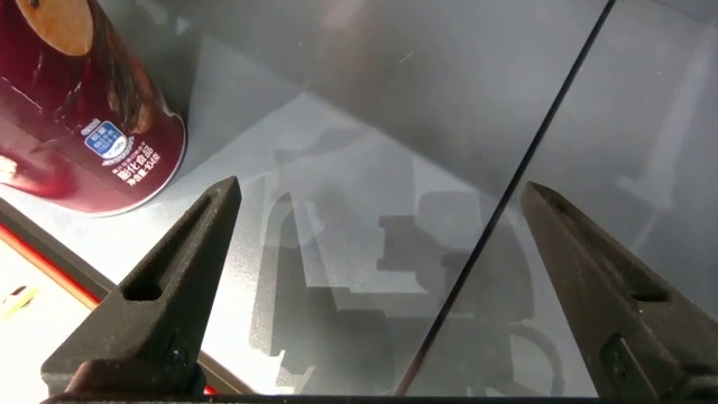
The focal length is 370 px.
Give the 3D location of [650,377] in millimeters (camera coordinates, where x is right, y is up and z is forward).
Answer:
(54, -33, 68)

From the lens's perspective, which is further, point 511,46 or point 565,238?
point 511,46

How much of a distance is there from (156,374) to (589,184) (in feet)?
0.683

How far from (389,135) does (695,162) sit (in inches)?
6.50

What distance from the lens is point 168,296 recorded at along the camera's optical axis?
73 mm

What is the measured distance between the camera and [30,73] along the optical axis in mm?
102

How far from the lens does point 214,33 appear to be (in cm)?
21.9

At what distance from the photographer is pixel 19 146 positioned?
11.5cm

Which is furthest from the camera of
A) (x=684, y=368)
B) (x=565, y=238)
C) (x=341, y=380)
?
(x=341, y=380)

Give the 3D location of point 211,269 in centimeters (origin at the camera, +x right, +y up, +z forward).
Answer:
(-3.8, -1.8, 9.5)

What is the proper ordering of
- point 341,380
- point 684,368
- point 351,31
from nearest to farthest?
point 684,368 < point 341,380 < point 351,31

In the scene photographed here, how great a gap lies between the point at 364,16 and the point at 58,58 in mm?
166

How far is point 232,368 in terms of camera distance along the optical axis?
164 mm

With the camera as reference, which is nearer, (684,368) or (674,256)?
(684,368)

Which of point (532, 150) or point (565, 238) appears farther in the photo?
point (532, 150)

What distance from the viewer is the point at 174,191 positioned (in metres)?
0.186

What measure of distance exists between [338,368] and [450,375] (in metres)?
0.050

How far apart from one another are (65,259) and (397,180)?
6.56 inches

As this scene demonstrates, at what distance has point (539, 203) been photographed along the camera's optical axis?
108 millimetres

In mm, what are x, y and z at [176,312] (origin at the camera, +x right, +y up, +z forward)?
(-37, -23, 75)

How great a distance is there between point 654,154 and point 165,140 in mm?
253

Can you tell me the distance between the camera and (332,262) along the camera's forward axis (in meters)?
0.176

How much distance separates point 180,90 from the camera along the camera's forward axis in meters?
0.206
